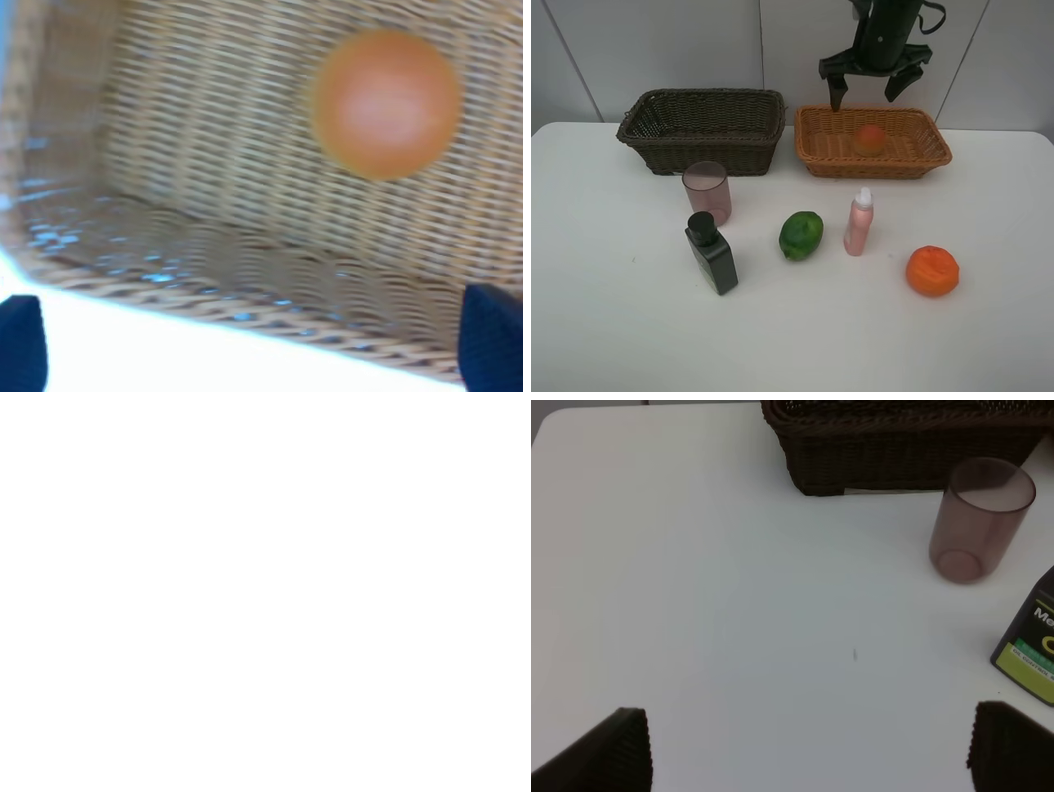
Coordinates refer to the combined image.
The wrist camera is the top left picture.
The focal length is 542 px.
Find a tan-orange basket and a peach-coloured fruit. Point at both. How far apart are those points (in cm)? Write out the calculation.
Tan-orange basket: at (180, 167), depth ≈ 27.1 cm
Peach-coloured fruit: at (385, 104), depth ≈ 23.2 cm
Gap across the image ≈ 9.4 cm
Depth gap = 27.1 - 23.2 = 3.9 cm
Distance = sqrt(gap across the image^2 + depth gap^2) = sqrt(9.4^2 + 3.9^2) = 10.2 cm
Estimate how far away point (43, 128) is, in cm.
22.4
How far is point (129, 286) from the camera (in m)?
0.219
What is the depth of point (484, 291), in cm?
11.0
